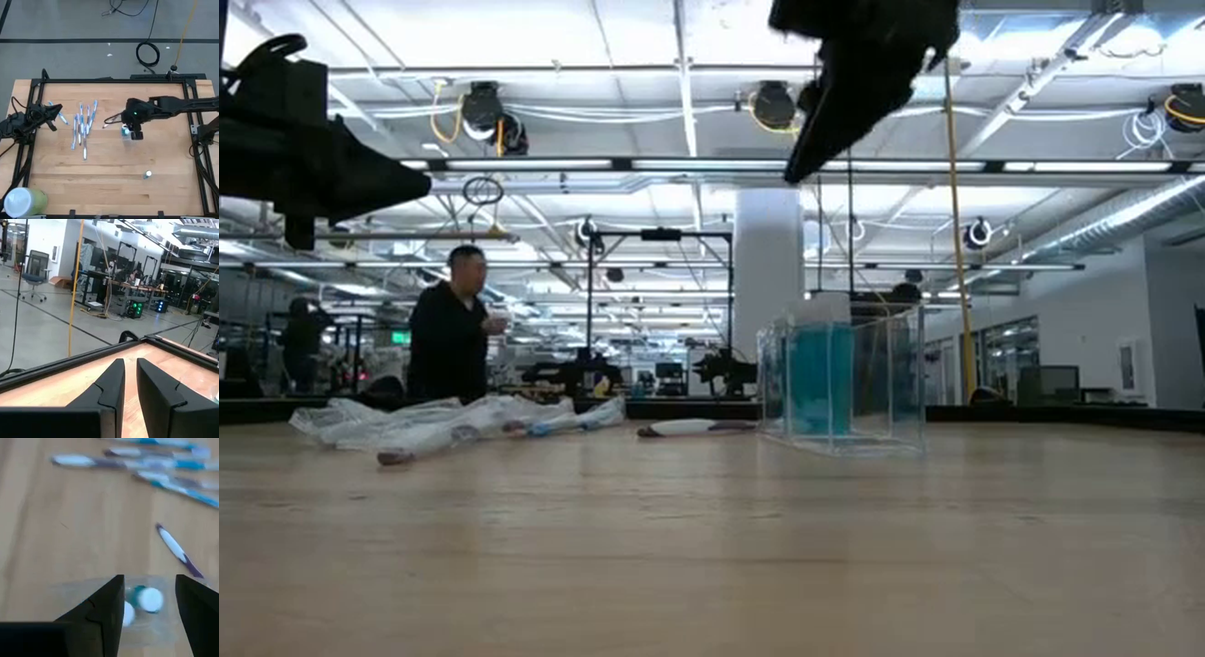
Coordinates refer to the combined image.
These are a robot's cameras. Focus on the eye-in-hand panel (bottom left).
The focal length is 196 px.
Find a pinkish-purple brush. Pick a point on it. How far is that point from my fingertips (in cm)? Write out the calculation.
Where the fingertips would meet: at (150, 581), depth: about 10.9 cm
Pinkish-purple brush: at (177, 552), depth: about 29.7 cm
Forward = object depth - fingertip depth = 29.7 - 10.9 = 18.8 cm
Right of the fingertips: about 5.9 cm
Down from the fingertips: about -1.3 cm
Distance = sqrt(forward^2 + right^2 + down^2) = sqrt(18.8^2 + 5.9^2 + (-1.3)^2) = 19.7 cm
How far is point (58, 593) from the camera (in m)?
0.267
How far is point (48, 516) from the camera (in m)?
0.288
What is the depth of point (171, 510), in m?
0.314
